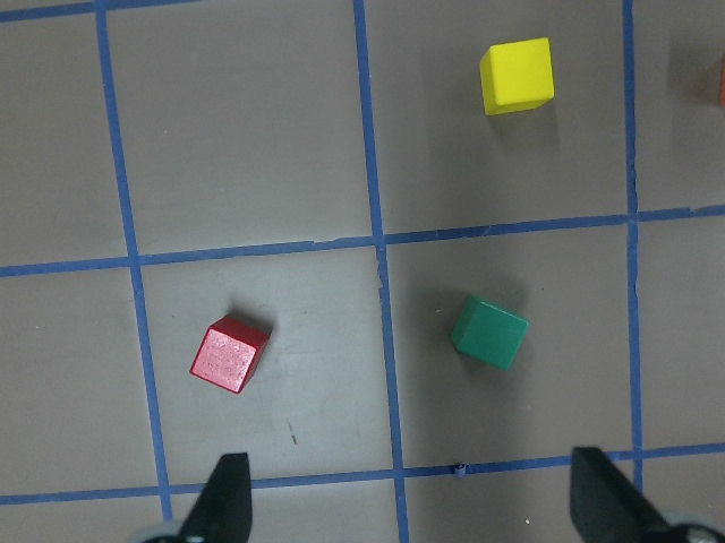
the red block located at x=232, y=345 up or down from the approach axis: down
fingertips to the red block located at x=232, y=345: 0.33 metres
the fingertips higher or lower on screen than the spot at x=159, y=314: lower
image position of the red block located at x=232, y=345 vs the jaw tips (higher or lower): higher
